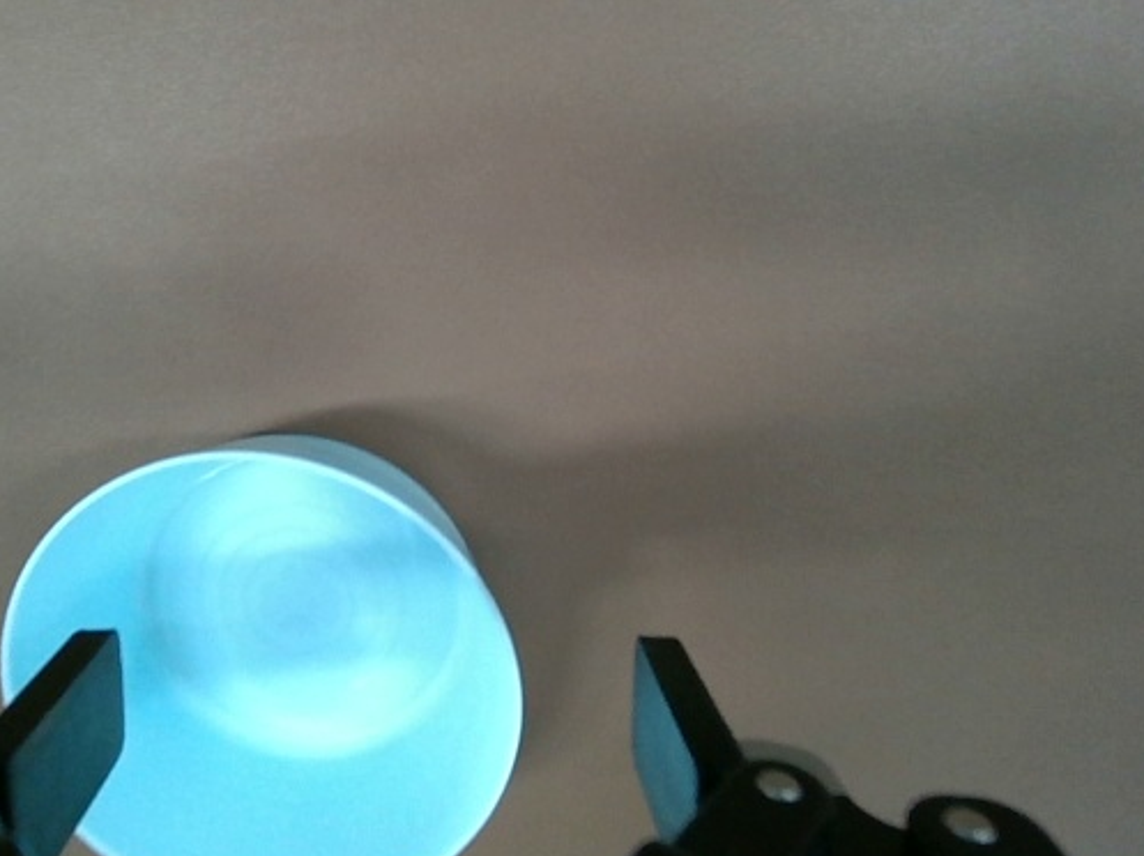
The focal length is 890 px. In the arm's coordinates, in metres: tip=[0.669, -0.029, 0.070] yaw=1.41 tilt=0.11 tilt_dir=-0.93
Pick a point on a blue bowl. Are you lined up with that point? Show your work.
Blue bowl: at (325, 679)
Spot straight below the gripper: (421, 510)
Offset right in the image ≈ -0.027 m
Offset up in the image ≈ -0.051 m
Image right, in the arm's axes = (cos(yaw), sin(yaw)) = (cos(1.41), sin(1.41)) = (0.160, 0.987)
Image up, in the arm's axes = (-sin(yaw), cos(yaw)) = (-0.987, 0.160)
Move = offset right · image right + offset up · image up = -0.027 · (0.160, 0.987) + (-0.051) · (-0.987, 0.160) = (0.046, -0.035) m
Goal = tip + move = (0.669, -0.029) + (0.046, -0.035) = (0.715, -0.064) m
Length of the move = √(0.046² + (-0.035)²) = 0.058 m
Lined up (within 0.02 m)? 0.058 ≥ 0.02, so no
